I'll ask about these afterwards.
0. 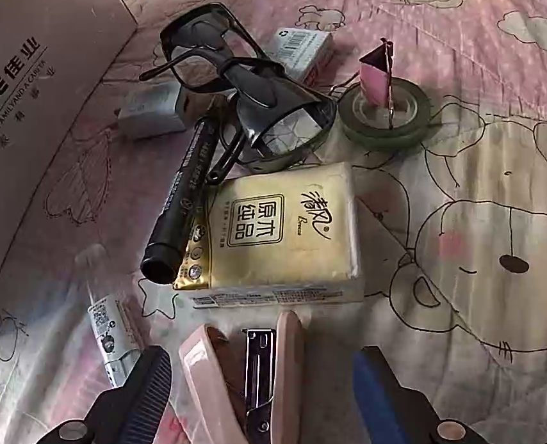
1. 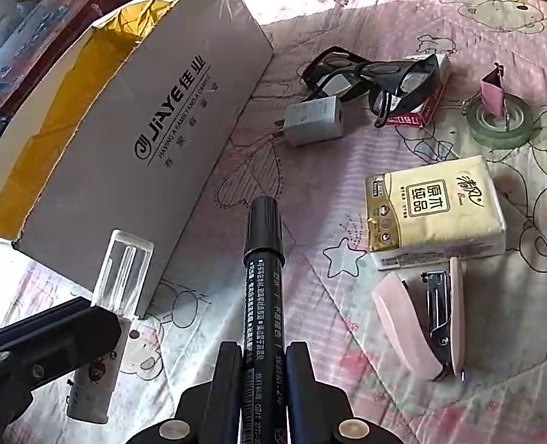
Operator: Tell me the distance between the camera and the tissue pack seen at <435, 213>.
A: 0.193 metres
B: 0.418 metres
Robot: A
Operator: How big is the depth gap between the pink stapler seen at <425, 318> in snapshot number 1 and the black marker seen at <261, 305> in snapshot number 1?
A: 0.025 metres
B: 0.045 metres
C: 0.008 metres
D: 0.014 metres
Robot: B
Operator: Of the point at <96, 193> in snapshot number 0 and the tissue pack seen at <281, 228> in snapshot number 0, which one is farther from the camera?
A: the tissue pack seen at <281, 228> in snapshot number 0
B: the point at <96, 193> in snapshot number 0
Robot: B
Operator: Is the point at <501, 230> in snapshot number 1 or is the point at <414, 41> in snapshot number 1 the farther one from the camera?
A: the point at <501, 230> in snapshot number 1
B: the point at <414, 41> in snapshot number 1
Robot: B
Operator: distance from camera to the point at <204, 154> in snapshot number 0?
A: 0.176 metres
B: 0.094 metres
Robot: A
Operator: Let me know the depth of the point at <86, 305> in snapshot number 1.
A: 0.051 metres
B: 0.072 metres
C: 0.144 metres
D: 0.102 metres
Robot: C
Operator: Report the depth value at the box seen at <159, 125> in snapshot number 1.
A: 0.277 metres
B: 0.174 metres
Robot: A
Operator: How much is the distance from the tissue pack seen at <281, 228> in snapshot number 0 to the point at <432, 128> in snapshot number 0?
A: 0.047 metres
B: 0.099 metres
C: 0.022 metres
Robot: B
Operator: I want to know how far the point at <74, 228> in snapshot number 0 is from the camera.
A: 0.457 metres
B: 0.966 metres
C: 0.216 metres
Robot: C
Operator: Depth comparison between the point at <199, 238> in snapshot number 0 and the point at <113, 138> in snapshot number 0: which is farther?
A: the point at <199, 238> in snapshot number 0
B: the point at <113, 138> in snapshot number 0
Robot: B
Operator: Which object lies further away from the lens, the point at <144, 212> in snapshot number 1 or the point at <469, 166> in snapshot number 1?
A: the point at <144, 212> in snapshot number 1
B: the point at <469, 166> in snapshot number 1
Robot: A
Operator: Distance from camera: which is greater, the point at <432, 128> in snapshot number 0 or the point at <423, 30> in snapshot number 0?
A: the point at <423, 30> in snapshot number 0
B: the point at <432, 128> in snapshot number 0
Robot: A
